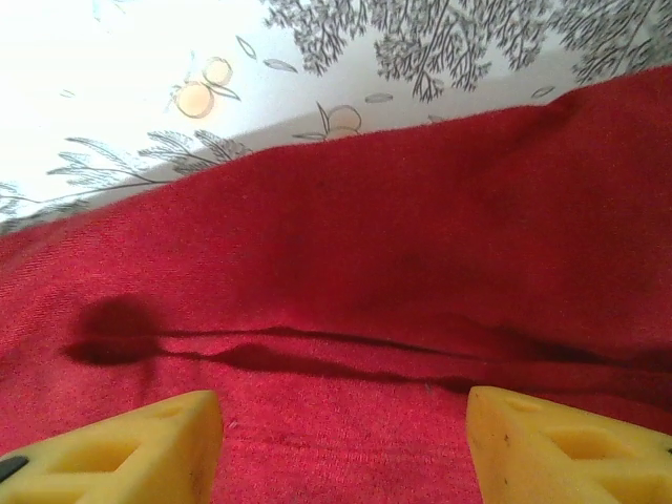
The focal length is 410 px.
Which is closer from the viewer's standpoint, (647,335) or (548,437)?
(548,437)

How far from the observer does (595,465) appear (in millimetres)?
60

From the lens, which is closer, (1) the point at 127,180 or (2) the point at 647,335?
(2) the point at 647,335

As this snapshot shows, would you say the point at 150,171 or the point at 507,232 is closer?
the point at 507,232

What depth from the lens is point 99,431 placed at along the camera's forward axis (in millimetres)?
72

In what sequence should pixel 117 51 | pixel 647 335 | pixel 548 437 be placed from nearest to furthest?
pixel 548 437 → pixel 647 335 → pixel 117 51

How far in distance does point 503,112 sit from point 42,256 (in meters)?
0.137

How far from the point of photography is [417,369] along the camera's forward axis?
117mm

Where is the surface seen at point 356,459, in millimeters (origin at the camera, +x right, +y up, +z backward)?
(5, -59, -116)

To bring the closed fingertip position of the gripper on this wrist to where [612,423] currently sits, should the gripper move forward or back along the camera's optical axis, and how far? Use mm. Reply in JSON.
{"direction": "back", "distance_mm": 22}

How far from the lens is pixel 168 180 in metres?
0.129

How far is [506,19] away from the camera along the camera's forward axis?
0.112 meters

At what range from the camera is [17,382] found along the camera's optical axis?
0.126 m

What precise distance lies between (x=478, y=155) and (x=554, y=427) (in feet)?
0.218

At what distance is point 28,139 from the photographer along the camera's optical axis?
0.133 metres

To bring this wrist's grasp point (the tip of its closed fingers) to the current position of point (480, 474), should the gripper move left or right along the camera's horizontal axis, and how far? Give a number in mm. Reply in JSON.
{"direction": "right", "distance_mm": 29}

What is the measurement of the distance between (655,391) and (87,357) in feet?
0.538

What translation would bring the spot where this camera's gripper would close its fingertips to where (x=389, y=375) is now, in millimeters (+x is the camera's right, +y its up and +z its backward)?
(13, 0, -25)

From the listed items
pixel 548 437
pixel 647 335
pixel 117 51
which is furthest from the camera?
pixel 117 51

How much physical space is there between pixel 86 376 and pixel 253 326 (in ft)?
0.179

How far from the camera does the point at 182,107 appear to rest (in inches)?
4.95

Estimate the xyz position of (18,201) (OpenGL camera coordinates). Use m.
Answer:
(-0.108, 0.017, -0.136)

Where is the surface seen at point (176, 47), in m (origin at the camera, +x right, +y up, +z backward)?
(-0.049, 0.062, -0.124)

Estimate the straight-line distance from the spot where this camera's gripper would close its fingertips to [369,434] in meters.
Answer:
0.029

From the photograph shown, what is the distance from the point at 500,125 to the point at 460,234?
0.030m

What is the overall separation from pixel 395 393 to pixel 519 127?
80 mm

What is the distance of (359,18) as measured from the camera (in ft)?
0.383
